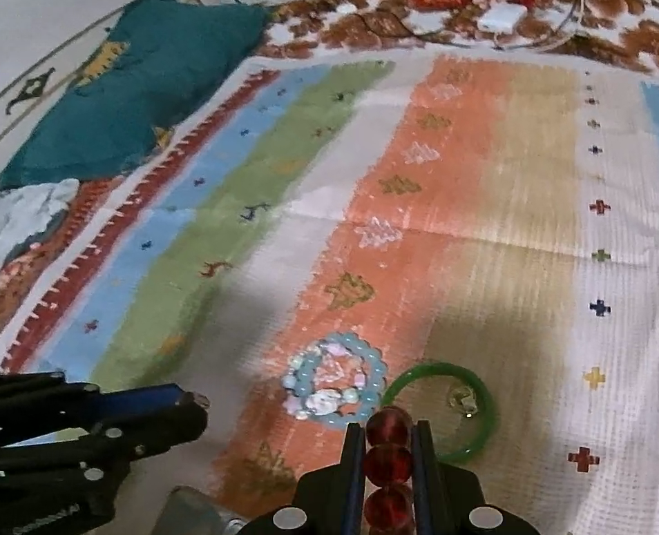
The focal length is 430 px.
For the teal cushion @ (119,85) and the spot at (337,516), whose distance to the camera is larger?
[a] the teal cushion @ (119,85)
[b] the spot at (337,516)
[a]
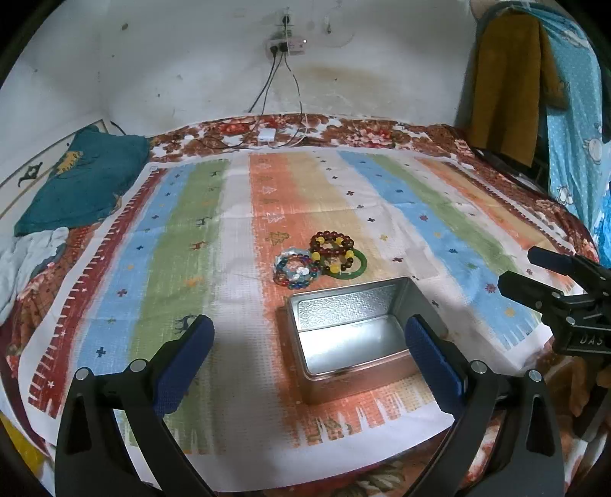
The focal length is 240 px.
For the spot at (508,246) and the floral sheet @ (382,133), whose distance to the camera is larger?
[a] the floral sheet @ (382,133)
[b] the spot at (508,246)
[a]
